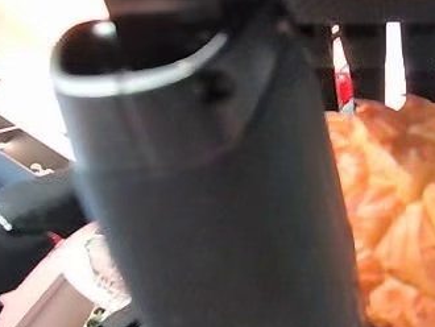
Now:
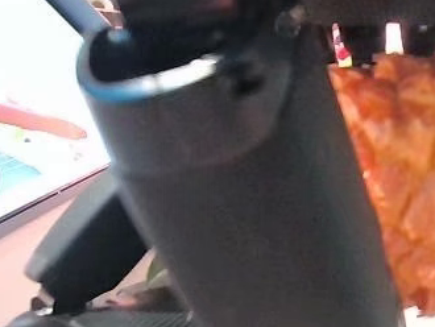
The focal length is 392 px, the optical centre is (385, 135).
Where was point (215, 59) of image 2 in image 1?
moved
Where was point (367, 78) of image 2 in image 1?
moved
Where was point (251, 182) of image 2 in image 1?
on the gripper
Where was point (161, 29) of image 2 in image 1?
on the gripper
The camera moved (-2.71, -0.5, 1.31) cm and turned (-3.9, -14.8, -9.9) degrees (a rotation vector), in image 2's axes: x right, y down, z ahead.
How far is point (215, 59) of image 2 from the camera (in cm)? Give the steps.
Match in image 1: it moved, so can't triangulate
Estimated depth ≈ 4.7 cm
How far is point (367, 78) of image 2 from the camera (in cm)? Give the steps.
Match in image 1: it moved, so can't triangulate
Estimated depth ≈ 8.9 cm
